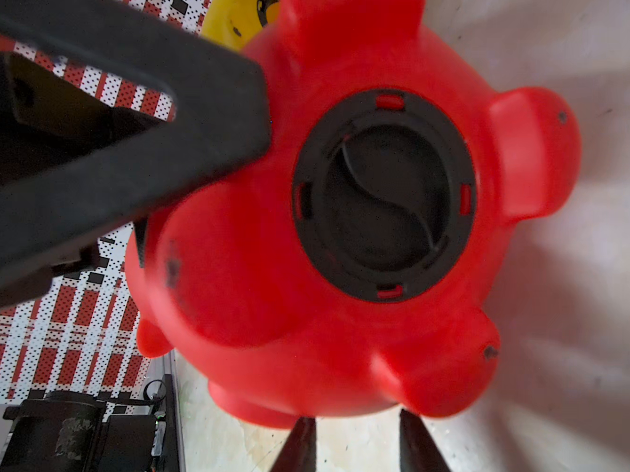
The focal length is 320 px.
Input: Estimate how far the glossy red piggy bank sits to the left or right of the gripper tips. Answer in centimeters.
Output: 0.9 left
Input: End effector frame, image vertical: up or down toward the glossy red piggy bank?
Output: up
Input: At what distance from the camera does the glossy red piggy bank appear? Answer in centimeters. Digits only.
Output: 6.5
